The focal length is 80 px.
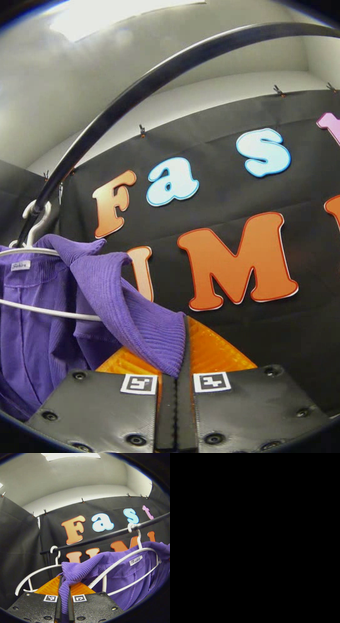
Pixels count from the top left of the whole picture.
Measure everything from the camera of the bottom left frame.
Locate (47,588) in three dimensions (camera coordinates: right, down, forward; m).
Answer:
(-0.048, 0.083, 0.075)

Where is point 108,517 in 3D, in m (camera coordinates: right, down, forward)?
(0.274, -0.253, 0.805)

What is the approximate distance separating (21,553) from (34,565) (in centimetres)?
20.0

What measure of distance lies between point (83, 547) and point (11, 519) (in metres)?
0.80

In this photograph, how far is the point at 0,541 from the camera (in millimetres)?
283

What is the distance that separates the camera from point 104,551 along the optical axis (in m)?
0.70

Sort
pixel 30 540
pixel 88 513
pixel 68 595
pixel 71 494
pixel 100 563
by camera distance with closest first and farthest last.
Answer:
1. pixel 68 595
2. pixel 100 563
3. pixel 30 540
4. pixel 88 513
5. pixel 71 494

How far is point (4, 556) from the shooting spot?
281 millimetres

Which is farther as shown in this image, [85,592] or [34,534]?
[34,534]

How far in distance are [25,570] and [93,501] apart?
1182 millimetres

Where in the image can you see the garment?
(127, 578)

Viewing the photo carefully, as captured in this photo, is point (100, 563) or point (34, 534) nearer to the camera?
point (100, 563)

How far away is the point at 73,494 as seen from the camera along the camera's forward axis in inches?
68.90

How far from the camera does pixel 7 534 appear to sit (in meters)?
0.37

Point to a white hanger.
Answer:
(147, 549)

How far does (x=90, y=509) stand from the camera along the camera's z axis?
87.5 centimetres

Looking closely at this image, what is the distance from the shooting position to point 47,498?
1822 mm

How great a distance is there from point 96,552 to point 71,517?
1.749ft

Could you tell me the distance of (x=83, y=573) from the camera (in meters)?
0.11

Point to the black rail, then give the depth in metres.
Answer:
[103, 536], 0.249 metres
